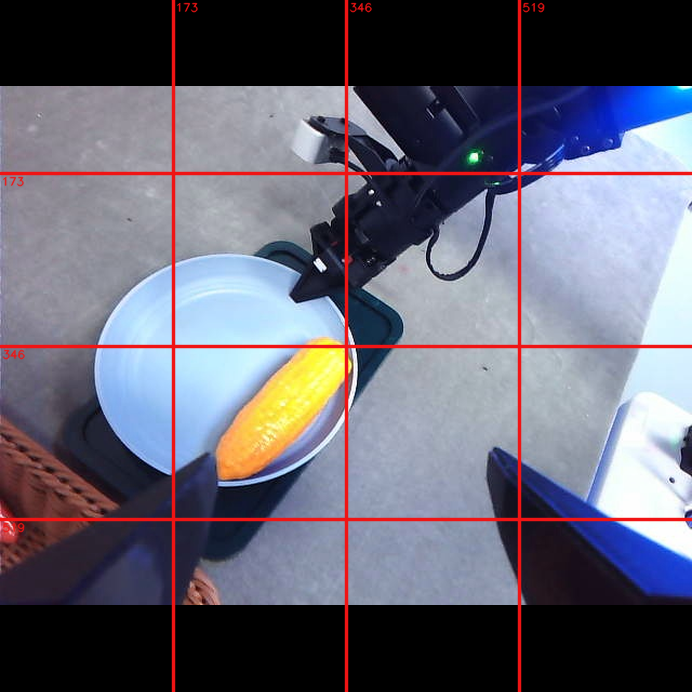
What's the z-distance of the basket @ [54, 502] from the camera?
It's roughly 30.0 cm from the lens.
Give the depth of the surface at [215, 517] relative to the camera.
35.6 cm.
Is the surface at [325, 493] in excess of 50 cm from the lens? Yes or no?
no
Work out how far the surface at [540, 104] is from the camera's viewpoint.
I'd estimate 28.0 cm.
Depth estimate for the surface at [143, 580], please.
Its depth is about 8.8 cm.
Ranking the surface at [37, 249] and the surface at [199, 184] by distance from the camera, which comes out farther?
Probably the surface at [199, 184].
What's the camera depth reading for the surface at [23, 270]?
Around 43.4 cm.
